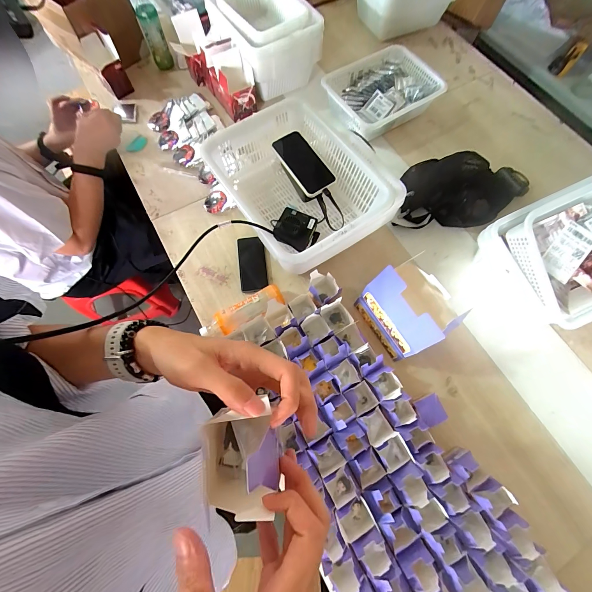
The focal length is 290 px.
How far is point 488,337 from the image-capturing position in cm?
77.3

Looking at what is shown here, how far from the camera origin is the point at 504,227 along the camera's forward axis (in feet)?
2.261

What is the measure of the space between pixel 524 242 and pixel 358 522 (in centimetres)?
68.2

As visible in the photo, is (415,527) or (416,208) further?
(416,208)

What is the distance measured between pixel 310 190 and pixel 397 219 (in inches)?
14.63

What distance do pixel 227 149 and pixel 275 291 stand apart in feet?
1.110

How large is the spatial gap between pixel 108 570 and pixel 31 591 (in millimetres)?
64

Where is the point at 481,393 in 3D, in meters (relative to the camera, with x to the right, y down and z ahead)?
(0.451, 0.236, 0.707)

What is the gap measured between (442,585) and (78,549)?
2.016 ft

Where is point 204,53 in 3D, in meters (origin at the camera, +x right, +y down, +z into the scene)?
(-0.283, -0.751, 0.899)

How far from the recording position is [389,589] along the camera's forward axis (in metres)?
0.524

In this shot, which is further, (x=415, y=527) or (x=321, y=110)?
(x=321, y=110)

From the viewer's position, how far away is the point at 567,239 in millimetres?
664

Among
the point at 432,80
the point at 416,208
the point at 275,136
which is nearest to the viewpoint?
the point at 275,136

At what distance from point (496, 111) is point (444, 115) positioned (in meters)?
0.201

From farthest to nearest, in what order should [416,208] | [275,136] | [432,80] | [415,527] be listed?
[432,80] > [416,208] > [275,136] > [415,527]

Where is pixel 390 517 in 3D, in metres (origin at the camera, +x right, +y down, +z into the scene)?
(0.179, 0.422, 0.559)

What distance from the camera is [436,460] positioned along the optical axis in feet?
2.097

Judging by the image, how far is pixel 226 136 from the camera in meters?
0.638

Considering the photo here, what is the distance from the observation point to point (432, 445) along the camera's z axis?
0.606 m

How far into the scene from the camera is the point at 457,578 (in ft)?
1.742

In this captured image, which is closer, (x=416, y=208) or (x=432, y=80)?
(x=416, y=208)

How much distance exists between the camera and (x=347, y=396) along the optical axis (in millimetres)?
652
